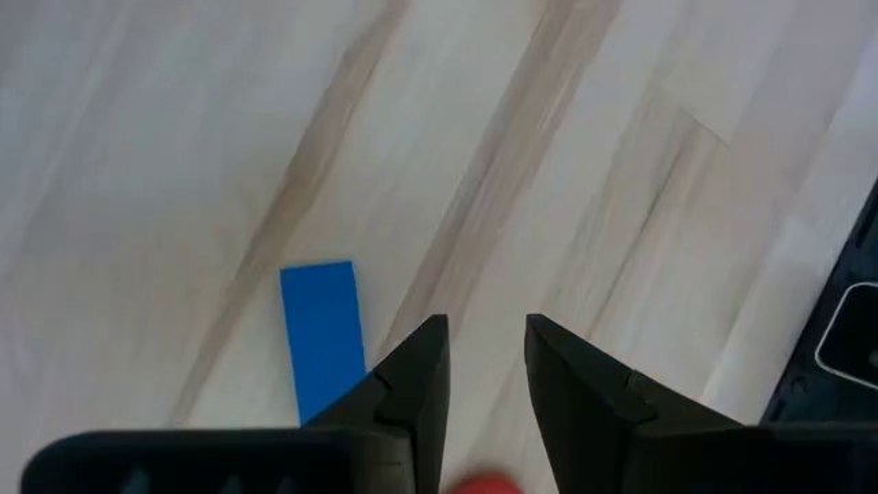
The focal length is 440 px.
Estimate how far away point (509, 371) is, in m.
0.158
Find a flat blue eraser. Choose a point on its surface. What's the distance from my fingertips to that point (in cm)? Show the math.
Where the fingertips would meet: at (483, 329), depth ≈ 11.0 cm
Flat blue eraser: at (324, 334), depth ≈ 13.2 cm
Ahead = object depth - fingertip depth = 13.2 - 11.0 = 2.2 cm
Right of the fingertips ≈ -4.5 cm
Down from the fingertips ≈ 0.5 cm
Straight-line distance = √(ahead² + right² + down²) = √(2.2² + (-4.5)² + 0.5²) = 5.0 cm
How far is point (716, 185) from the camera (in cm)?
18.4
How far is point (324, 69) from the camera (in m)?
0.124
